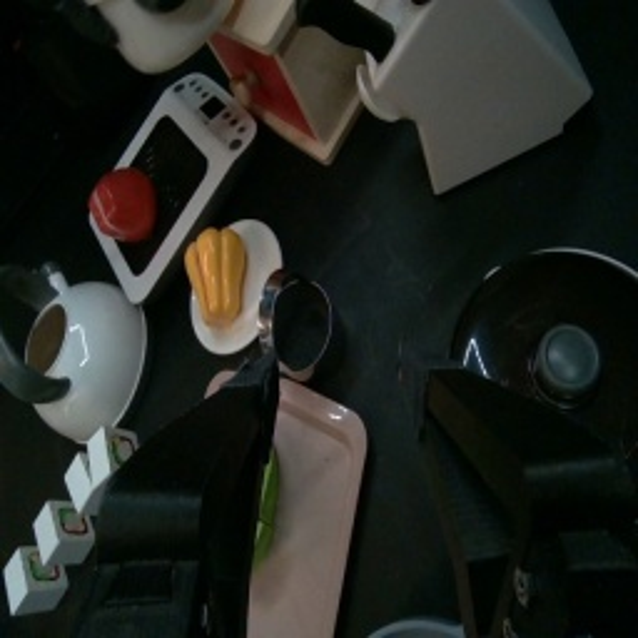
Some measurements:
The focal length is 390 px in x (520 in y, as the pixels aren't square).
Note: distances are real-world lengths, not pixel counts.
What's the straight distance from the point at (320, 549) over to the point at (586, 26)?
About 36.1 cm
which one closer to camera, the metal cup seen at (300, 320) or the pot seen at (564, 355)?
The pot
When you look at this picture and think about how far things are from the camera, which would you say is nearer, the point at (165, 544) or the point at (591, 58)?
The point at (165, 544)
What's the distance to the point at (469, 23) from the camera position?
About 21.6 cm
